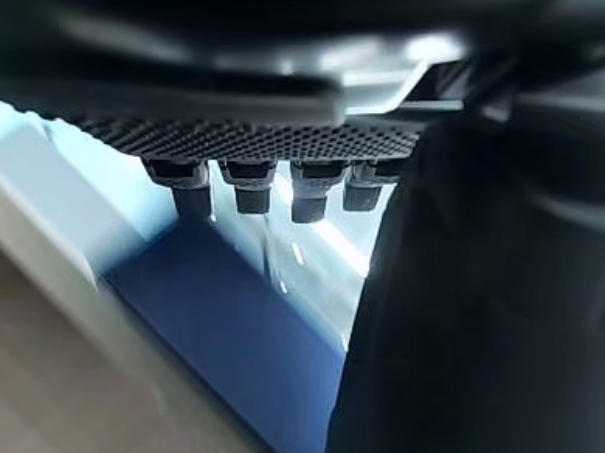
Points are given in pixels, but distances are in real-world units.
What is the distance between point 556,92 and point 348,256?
0.149m

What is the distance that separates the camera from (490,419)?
0.164 feet

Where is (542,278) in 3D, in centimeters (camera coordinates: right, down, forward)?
(2.3, 0.5, 4.5)

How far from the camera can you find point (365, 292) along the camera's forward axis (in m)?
0.063

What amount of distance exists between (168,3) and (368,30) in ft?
0.059

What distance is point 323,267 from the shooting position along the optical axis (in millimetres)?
199

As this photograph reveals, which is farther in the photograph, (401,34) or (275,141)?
(275,141)

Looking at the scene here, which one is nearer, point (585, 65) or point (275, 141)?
point (585, 65)

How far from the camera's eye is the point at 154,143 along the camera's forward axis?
79 millimetres

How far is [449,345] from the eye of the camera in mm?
51

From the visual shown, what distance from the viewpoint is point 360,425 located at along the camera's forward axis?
0.195 ft

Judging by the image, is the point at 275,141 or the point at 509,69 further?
the point at 275,141

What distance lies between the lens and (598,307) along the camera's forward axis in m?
0.044

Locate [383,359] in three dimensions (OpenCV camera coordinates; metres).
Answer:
(0.010, 0.017, 0.057)

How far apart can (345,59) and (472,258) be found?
0.024m

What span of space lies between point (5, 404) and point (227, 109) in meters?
0.504

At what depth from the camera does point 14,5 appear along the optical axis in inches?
1.73

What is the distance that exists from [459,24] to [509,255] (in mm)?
22

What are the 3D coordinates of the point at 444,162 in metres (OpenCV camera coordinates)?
(0.015, -0.006, 0.051)

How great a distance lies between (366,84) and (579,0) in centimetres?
1.9

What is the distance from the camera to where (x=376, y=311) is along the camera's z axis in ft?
0.194
